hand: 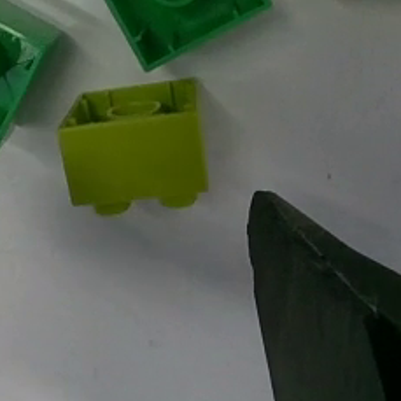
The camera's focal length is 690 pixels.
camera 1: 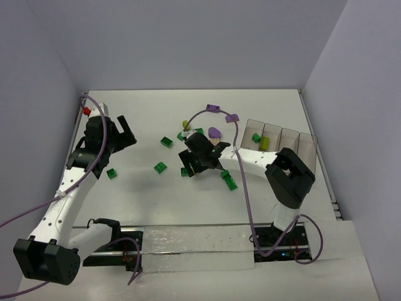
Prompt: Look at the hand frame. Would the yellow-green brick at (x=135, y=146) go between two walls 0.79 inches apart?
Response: no

